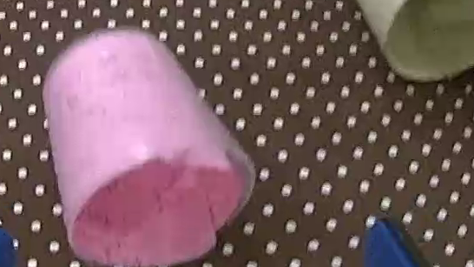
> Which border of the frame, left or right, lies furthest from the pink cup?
right
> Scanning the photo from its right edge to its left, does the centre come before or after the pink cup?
before
